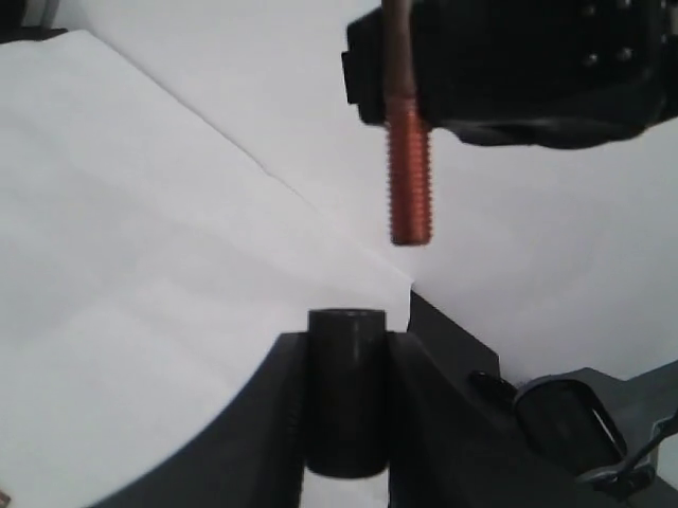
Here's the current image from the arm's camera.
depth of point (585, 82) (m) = 0.118
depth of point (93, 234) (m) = 0.441
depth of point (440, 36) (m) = 0.127
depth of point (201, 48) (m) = 0.664
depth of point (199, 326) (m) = 0.439
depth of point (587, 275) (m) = 0.646
